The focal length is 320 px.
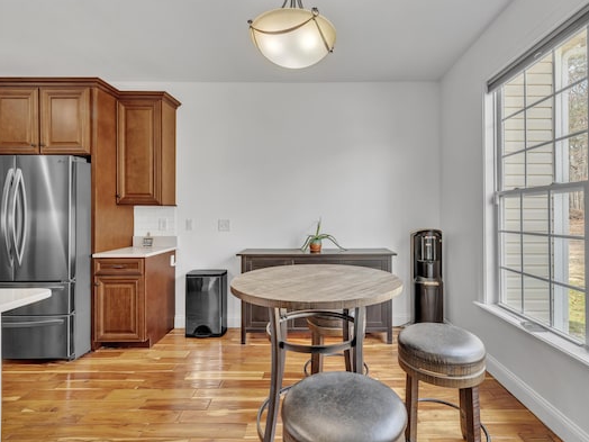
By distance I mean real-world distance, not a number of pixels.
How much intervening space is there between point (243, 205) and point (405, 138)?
1.94m

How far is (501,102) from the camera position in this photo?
237 centimetres

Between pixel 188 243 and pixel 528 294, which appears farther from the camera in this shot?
pixel 188 243

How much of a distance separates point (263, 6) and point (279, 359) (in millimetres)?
2266

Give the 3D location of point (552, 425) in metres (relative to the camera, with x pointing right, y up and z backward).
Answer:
(1.45, -1.14, -1.72)

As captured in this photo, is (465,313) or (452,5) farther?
(465,313)

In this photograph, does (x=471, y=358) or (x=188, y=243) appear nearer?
(x=471, y=358)

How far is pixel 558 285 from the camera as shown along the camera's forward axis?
1.80 meters

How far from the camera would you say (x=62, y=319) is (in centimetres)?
285

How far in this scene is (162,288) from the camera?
3360mm

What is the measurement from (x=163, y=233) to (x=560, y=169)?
3.57 m

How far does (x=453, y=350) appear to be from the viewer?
52.6 inches

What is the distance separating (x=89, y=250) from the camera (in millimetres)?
3039

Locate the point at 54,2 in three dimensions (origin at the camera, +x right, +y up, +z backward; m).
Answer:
(-1.62, 1.48, -2.29)

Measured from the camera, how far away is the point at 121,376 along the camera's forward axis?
259cm

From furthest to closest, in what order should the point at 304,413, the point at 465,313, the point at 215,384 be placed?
1. the point at 465,313
2. the point at 215,384
3. the point at 304,413

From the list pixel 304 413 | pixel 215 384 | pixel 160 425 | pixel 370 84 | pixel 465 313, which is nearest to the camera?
pixel 304 413

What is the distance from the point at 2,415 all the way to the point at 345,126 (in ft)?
11.6

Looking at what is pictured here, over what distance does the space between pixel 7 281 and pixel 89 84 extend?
5.88ft

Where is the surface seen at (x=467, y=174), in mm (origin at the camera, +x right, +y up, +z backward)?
(1556, 416, -2774)

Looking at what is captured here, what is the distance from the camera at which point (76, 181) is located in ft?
9.50

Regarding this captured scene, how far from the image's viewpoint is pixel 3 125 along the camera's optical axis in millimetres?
3041

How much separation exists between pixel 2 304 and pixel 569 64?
9.77 ft
